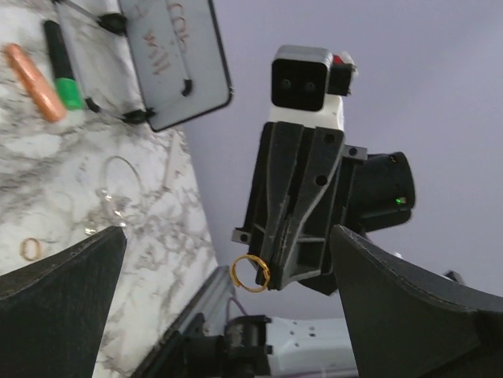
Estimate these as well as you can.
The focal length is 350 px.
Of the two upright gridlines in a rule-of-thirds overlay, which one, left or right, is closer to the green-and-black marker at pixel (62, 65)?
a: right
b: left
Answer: b
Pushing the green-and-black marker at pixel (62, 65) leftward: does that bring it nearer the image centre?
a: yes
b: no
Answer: b
